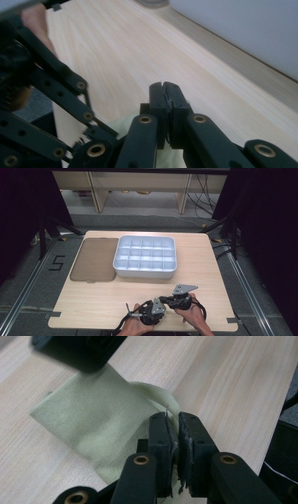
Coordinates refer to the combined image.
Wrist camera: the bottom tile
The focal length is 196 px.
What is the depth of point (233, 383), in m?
0.149
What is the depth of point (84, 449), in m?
0.095
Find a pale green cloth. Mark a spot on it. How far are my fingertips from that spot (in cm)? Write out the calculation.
Where the fingertips would meet: pixel (173, 428), depth: about 11.4 cm
Pale green cloth: pixel (91, 415), depth: about 9.4 cm
Ahead = object depth - fingertip depth = 9.4 - 11.4 = -2.0 cm
Right of the fingertips: about -4.1 cm
Down from the fingertips: about -0.7 cm
Straight-line distance = sqrt(ahead^2 + right^2 + down^2) = sqrt((-2.0)^2 + (-4.1)^2 + (-0.7)^2) = 4.6 cm
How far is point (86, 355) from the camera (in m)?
0.073
